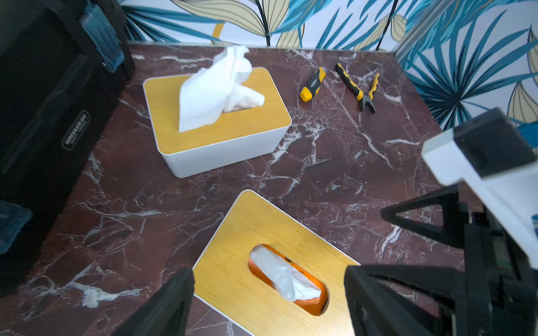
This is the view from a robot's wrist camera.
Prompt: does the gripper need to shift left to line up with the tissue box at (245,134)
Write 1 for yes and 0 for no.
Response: 1

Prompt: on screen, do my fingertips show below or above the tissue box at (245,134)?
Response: In the image, the fingertips are below the tissue box at (245,134).

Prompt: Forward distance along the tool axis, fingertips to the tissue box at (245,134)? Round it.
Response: 22 cm in the pointing direction.

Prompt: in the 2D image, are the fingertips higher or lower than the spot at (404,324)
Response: In the 2D image, the fingertips appear higher than the spot at (404,324).

